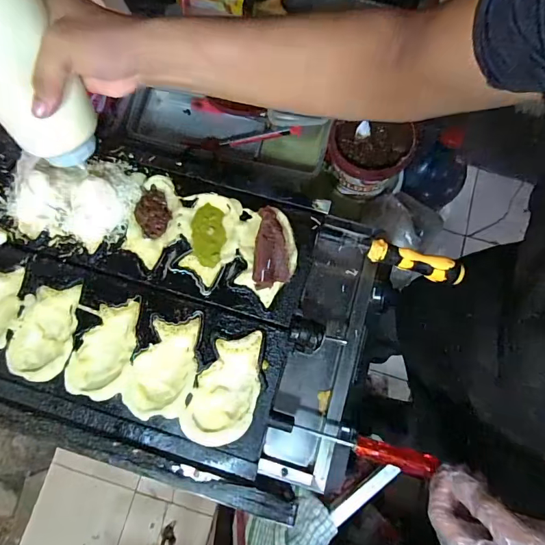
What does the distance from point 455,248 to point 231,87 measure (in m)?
1.357

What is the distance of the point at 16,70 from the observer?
12.47 inches

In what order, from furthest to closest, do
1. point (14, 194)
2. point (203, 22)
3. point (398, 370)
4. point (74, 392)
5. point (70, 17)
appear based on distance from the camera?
point (398, 370), point (14, 194), point (74, 392), point (203, 22), point (70, 17)

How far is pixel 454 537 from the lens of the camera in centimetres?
37.7

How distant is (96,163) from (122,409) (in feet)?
1.043

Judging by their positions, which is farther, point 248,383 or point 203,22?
point 248,383

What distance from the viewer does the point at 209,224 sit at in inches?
19.90

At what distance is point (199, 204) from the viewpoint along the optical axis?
1.682 feet

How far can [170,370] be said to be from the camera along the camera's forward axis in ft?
1.506

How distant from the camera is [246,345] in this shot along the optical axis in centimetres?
47.0

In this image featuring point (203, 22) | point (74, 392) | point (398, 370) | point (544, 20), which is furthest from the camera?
point (398, 370)

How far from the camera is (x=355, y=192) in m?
0.716

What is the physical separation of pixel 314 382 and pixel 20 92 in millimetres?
458

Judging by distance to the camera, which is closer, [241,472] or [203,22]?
[203,22]

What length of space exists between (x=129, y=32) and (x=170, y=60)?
0.040 m

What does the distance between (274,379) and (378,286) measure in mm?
212

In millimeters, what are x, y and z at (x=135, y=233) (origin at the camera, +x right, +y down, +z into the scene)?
(-179, -50, 496)

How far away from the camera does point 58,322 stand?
46.5 centimetres

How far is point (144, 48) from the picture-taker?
33.5cm

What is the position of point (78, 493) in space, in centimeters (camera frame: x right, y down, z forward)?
(-60.4, 68.8, 115.9)

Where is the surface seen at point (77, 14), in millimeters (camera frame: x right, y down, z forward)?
(-164, -215, 316)

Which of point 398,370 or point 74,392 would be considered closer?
point 74,392

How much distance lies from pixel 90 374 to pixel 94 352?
0.025m
